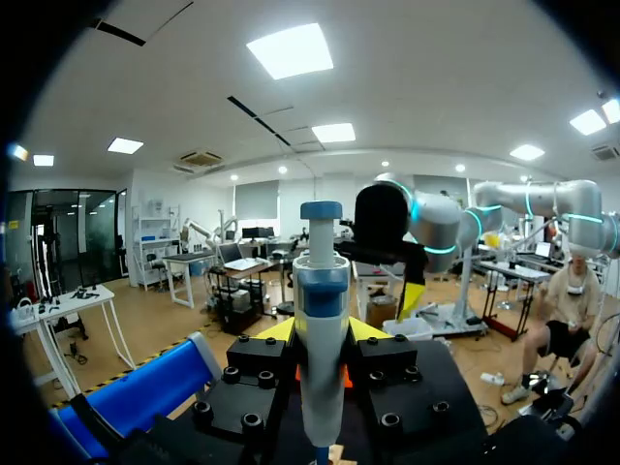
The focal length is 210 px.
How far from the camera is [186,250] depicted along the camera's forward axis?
4108 mm

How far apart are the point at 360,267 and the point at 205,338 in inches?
72.84

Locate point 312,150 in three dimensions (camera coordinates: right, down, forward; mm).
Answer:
(-143, -1773, 3710)

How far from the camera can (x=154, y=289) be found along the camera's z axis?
3.086 metres

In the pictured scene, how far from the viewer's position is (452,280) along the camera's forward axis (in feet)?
12.374

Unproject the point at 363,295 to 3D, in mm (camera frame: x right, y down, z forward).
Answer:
(408, 500, 1842)

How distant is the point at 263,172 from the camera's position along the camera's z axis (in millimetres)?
4793

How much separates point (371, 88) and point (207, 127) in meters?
2.225

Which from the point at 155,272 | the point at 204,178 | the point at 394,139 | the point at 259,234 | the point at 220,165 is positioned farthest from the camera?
the point at 259,234

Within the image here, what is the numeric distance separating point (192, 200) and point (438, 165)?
19.910ft

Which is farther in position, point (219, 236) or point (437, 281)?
point (437, 281)

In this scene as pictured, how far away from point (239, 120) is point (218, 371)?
2.909m

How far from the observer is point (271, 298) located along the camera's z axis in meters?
3.175

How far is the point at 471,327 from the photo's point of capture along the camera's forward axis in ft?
5.398

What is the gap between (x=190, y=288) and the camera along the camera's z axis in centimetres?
257.2

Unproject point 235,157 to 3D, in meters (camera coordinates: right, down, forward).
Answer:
(-1.743, -1.764, 3.770)

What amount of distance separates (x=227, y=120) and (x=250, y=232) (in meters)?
3.806

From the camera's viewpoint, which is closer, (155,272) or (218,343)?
(218,343)

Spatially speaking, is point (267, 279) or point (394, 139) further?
point (267, 279)

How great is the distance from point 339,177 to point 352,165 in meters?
0.851

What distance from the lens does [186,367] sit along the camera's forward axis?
19.6cm

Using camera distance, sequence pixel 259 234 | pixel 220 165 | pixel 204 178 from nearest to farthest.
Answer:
pixel 220 165, pixel 204 178, pixel 259 234

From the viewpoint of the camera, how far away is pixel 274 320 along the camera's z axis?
239.2 centimetres
